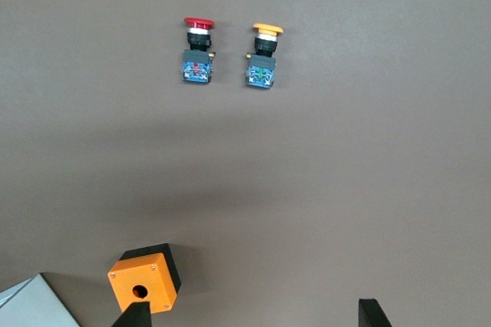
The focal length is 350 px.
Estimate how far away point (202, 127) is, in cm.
49.8
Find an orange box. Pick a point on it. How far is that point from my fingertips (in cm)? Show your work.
Where the fingertips would meet: at (254, 306), depth ~ 16.4 cm
Orange box: at (146, 279), depth ~ 49.1 cm
Forward = object depth - fingertip depth = 49.1 - 16.4 = 32.7 cm
Right of the fingertips ~ -17.4 cm
Down from the fingertips ~ 8.2 cm
Total distance = sqrt(forward**2 + right**2 + down**2) = sqrt(32.7**2 + (-17.4)**2 + 8.2**2) = 37.9 cm
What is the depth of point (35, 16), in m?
0.45
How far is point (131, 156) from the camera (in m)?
0.51
